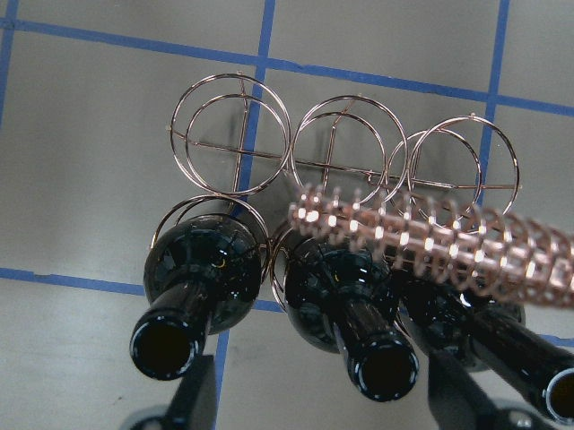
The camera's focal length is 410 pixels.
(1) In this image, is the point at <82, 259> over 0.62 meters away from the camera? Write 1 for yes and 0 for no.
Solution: 0
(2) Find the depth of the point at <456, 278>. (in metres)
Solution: 0.099
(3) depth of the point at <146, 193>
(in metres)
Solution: 0.406
